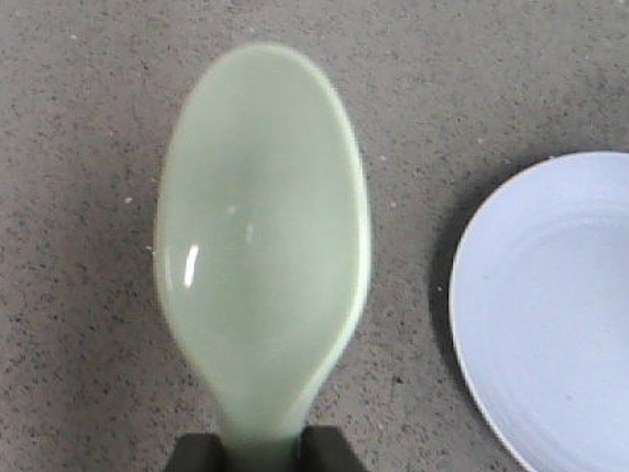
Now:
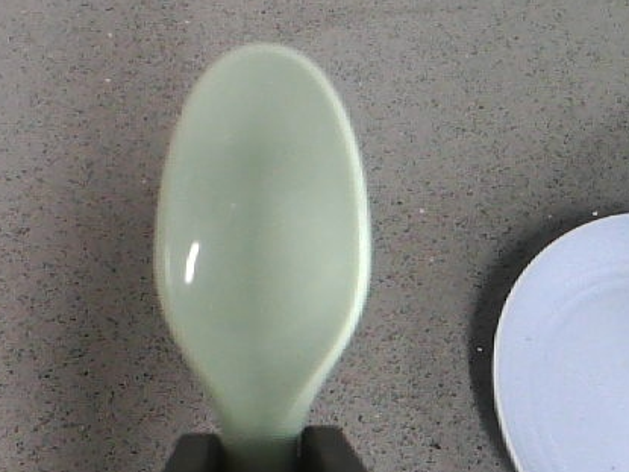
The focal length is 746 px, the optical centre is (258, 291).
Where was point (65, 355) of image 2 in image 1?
[36, 300]
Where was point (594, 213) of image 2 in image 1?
[550, 156]
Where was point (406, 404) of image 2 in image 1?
[369, 341]
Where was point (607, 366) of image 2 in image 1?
[562, 301]
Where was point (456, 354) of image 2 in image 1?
[417, 293]
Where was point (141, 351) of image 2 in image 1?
[110, 295]
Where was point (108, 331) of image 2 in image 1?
[77, 277]
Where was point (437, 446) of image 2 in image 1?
[399, 381]
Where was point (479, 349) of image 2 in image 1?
[439, 288]
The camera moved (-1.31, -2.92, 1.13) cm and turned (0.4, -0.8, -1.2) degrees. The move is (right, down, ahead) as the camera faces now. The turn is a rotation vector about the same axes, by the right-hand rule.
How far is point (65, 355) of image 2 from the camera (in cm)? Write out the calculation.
Same point in image 1: (36, 300)
Lens distortion: small
Without the rotation = (36, 300) rotated by (-0.4, 0.8, 1.2) degrees = (47, 301)
Shift in y = 301 - 355 = -54 px
Pixels from centre = 301 - 291 = 10 px
Depth = (focal length * move down - pixels from centre * move ahead) / shift = (746 * (-2.92) - 10 * 1.13) / (-54) = (-2178.32 - 11.3) / (-54) = -2189.62 / (-54) = 40.5 cm
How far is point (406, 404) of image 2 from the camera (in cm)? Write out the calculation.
Same point in image 1: (369, 341)
Lens distortion: small
Without the rotation = (369, 341) rotated by (-0.4, 0.8, 1.2) degrees = (379, 349)
Shift in y = 349 - 404 = -55 px
Pixels from centre = 349 - 291 = 58 px
Depth = (focal length * move down - pixels from centre * move ahead) / shift = (746 * (-2.92) - 58 * 1.13) / (-55) = (-2178.32 - 65.54) / (-55) = -2243.86 / (-55) = 40.8 cm
